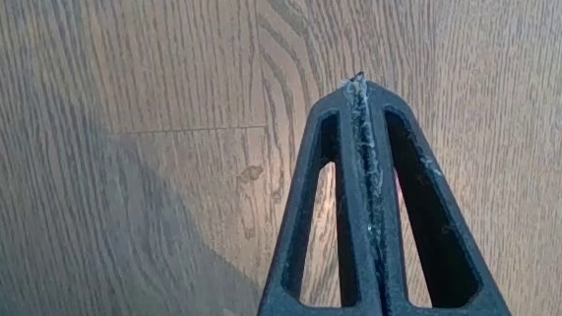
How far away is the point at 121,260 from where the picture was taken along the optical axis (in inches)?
21.04

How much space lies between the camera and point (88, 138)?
0.488 meters

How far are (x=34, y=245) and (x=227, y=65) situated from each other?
22.8cm

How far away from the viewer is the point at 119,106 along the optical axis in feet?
1.559

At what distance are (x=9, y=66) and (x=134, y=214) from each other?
0.145 metres

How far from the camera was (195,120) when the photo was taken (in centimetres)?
47.6

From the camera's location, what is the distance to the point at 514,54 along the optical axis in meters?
0.440

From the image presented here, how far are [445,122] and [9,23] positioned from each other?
12.68 inches

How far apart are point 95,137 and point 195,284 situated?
0.491 ft

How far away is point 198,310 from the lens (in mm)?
552

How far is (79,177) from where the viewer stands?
19.80 inches

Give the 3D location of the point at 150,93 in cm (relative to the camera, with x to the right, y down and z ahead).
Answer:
(-9.6, -4.8, 46.9)

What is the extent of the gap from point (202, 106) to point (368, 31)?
0.134 metres

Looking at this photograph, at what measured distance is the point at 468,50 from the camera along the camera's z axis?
441 mm

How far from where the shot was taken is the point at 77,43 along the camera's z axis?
17.99 inches

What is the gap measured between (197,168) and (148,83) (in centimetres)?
7.6

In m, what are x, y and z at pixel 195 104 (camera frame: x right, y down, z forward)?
(-0.063, -0.040, 0.472)

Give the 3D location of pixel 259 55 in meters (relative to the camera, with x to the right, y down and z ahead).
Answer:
(-0.015, -0.074, 0.452)
